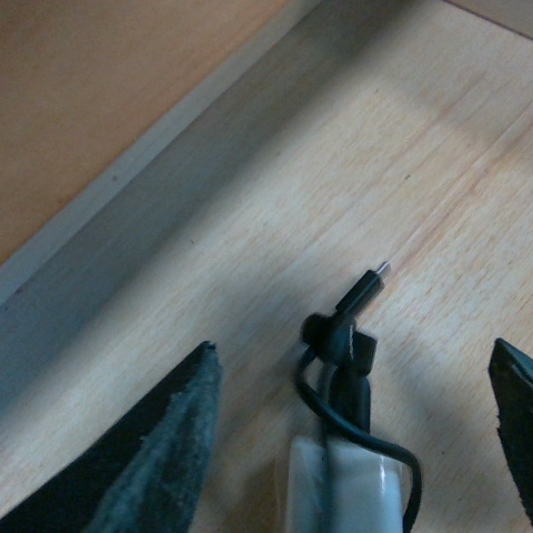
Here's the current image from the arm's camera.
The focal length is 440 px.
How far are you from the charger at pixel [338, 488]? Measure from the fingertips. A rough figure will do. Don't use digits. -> Five centimetres
